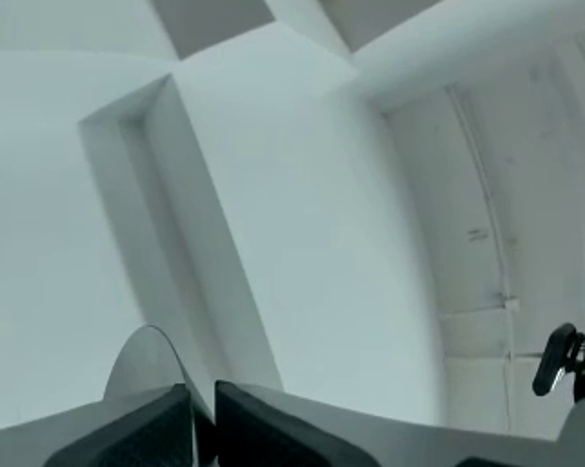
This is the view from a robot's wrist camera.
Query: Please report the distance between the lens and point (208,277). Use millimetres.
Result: 511 millimetres
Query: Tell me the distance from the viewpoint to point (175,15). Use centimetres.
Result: 42.6 centimetres
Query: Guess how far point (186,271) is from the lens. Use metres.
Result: 0.538 metres
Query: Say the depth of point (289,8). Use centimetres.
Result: 54.3 centimetres
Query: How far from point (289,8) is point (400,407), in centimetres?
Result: 119.0 centimetres
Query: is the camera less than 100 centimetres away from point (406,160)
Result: No
